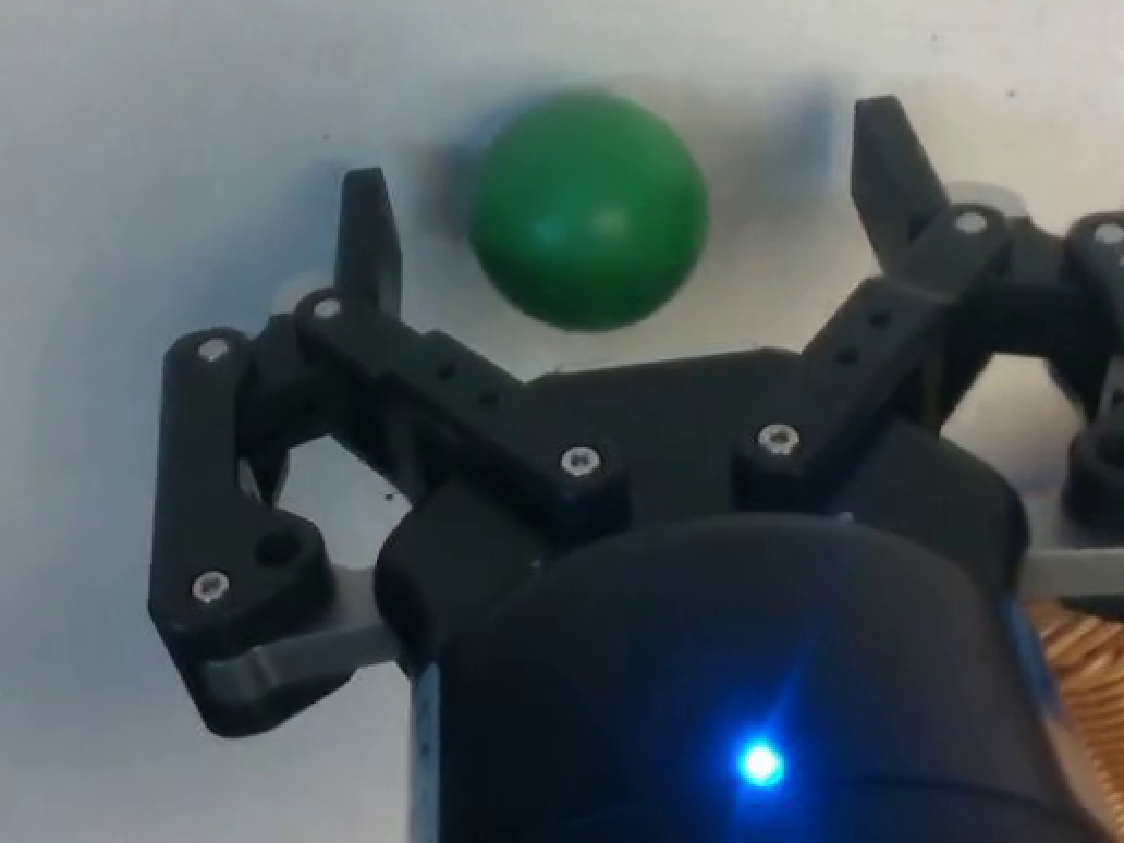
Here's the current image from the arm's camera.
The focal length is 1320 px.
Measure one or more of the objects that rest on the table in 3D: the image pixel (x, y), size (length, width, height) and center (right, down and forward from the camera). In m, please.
green ball: [591, 212]; [0.037, 0.036, 0.044]; [0.004, -0.043, 0.238] m

